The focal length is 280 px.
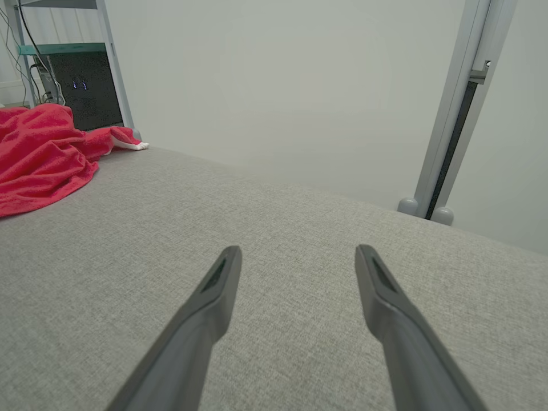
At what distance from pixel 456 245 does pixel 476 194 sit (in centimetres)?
39.1

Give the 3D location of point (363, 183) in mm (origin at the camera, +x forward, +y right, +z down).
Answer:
(638, 207, -50)

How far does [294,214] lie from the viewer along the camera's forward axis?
0.868 ft

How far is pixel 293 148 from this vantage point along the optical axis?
71.1 centimetres

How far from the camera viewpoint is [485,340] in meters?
0.13

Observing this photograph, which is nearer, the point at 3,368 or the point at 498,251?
the point at 3,368

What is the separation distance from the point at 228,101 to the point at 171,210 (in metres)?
0.56

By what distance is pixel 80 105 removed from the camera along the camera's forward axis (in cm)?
215.2

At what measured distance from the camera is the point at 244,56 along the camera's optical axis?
0.69 m

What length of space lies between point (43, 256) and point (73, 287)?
0.06 meters

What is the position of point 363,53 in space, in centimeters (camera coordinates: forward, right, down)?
(54.1, 17.0, -28.8)

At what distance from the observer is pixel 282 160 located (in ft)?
2.44

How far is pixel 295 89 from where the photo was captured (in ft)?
2.13

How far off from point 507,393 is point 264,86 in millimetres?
701

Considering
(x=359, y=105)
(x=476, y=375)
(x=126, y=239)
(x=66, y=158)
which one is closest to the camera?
(x=476, y=375)

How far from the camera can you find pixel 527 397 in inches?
4.16

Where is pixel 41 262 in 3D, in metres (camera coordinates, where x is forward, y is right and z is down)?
(0.206, -0.168, 0.041)

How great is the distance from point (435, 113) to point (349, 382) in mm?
536

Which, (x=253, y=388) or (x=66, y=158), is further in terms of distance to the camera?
(x=66, y=158)

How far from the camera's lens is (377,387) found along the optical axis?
0.11 metres

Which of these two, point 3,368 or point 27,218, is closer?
point 3,368

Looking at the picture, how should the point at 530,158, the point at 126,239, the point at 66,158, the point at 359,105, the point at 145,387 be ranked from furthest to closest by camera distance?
the point at 359,105 > the point at 530,158 > the point at 66,158 > the point at 126,239 > the point at 145,387

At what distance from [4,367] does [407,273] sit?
23.1 centimetres
